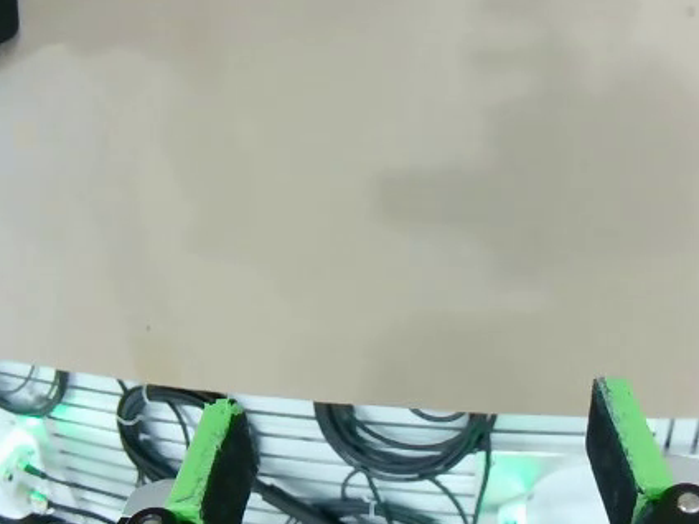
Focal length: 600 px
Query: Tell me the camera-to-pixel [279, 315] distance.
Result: That's 40.7 centimeters.
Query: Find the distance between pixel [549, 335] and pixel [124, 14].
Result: Approximately 35.2 centimeters.
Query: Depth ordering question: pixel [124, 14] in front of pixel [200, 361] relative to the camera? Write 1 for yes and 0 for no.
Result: 1
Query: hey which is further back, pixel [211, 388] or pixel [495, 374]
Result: It's pixel [211, 388].
